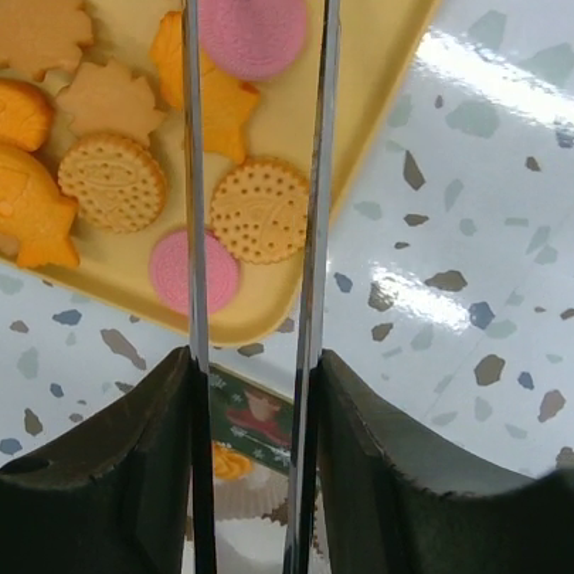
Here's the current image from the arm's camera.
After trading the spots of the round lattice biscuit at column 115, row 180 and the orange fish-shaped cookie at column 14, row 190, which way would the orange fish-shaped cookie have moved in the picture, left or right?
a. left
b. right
b
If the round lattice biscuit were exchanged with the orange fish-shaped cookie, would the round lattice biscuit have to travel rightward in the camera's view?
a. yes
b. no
b
